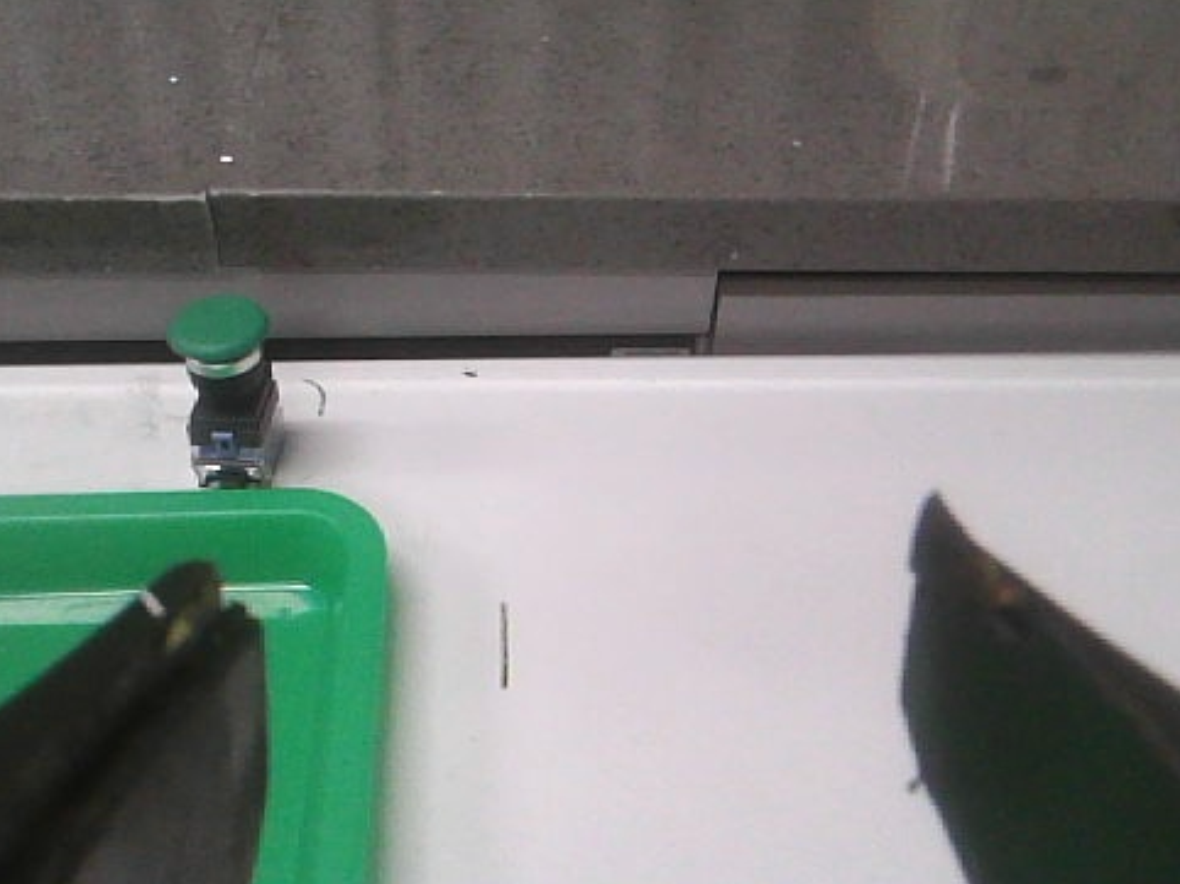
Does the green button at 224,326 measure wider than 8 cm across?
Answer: nope
